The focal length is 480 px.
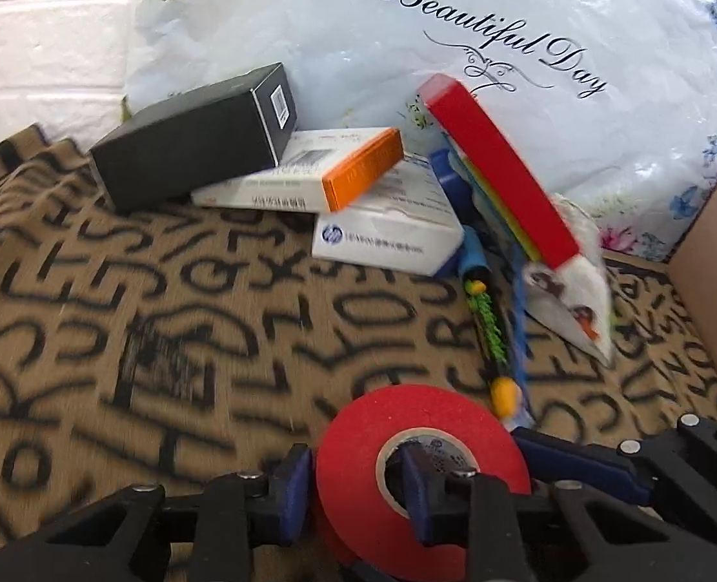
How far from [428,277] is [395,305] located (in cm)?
3.5

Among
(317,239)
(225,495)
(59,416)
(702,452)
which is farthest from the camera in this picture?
(317,239)

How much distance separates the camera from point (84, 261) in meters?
0.21

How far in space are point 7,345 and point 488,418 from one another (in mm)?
197

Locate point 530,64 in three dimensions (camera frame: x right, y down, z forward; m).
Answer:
(0.117, -0.158, 0.289)

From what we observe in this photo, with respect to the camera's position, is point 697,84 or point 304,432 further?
point 697,84

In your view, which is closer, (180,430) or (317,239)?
(180,430)

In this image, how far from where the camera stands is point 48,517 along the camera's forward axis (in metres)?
0.12

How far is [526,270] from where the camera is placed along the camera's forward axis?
0.23 meters

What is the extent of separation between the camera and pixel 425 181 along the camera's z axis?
28.8 centimetres

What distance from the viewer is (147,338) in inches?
7.41

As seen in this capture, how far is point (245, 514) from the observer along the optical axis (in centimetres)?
8.2

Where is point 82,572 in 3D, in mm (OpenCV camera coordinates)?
(-41, 40, 53)

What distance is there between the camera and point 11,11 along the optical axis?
0.792 ft

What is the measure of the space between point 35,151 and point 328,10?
229mm

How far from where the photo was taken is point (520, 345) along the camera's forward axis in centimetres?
20.8

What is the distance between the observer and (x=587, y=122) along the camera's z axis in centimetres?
31.3

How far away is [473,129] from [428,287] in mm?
94

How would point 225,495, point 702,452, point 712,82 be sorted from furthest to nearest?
1. point 712,82
2. point 702,452
3. point 225,495

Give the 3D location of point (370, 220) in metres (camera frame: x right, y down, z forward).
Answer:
(0.006, -0.036, 0.240)

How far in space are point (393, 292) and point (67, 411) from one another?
6.42 inches

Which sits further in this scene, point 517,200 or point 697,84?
point 697,84

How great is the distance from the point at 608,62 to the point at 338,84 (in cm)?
19.3
